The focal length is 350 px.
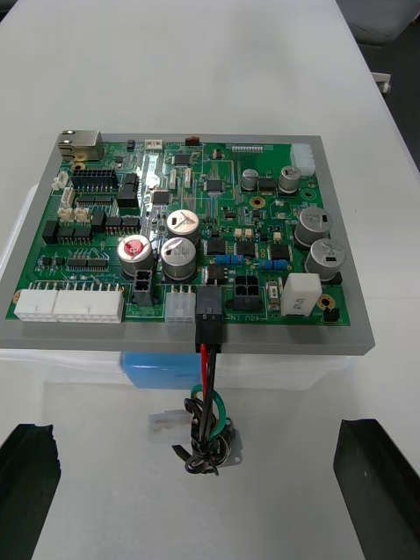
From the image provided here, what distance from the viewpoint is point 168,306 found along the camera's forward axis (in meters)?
0.16

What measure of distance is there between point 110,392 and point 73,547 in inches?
4.35

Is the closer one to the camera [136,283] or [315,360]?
[136,283]

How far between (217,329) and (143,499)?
0.612ft

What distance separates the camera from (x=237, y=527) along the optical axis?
25.0 centimetres

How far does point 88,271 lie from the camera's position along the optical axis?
18.6 cm

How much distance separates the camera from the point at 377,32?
1.28m

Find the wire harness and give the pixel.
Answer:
(208, 411)

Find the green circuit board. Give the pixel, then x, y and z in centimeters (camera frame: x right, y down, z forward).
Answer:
(188, 227), at (-1.1, -2.8, 18.1)

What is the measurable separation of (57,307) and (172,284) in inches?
2.20

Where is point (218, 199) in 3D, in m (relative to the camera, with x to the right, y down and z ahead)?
(0.005, -0.050, 0.215)

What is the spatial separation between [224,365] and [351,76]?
1.961 feet

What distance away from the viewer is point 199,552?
0.795 feet

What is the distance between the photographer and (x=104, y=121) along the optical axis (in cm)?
51.4

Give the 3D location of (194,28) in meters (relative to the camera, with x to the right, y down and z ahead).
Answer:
(-0.031, -0.504, 0.679)

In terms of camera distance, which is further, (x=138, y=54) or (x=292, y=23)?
(x=292, y=23)

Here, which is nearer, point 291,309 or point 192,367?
point 291,309

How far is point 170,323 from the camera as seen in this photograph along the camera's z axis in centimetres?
17.0

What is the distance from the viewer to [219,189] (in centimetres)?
21.8
